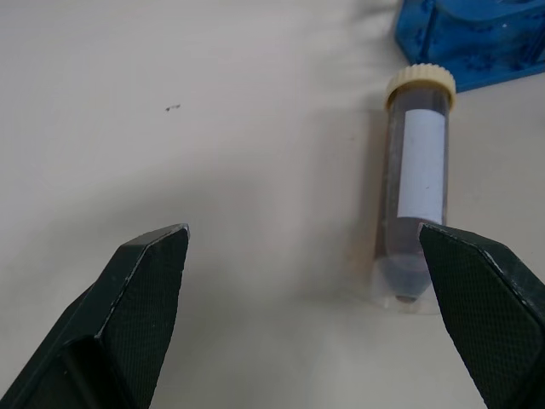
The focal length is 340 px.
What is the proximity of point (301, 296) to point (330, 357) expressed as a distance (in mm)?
28

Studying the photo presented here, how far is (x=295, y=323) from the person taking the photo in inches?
5.53

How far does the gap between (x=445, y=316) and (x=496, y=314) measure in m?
0.021

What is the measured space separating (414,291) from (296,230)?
0.204 feet

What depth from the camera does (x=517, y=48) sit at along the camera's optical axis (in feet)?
0.613

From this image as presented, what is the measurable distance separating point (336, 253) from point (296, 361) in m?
0.051

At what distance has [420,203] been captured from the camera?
0.137 m

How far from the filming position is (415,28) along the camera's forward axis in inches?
8.27

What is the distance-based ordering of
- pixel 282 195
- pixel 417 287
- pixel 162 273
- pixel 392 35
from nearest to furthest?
pixel 162 273
pixel 417 287
pixel 282 195
pixel 392 35

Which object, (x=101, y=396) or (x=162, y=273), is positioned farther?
(x=162, y=273)

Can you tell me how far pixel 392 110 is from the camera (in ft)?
0.567

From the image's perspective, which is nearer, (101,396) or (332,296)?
(101,396)

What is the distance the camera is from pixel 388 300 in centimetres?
12.8

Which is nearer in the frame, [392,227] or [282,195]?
[392,227]

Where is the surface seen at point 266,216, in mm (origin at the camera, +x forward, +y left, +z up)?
(172, 4, -5)

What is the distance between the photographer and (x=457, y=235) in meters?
0.083

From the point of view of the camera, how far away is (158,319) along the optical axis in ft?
0.251

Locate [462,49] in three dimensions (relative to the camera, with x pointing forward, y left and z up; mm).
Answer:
(192, -109, 90)

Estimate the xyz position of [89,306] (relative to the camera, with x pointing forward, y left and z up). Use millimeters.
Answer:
(60, 33, -18)

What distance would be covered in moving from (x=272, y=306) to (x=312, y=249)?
0.108 ft

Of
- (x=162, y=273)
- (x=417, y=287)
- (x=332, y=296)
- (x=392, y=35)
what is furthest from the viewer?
(x=392, y=35)

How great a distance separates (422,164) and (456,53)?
0.096m

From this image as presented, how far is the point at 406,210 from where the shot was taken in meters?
0.137
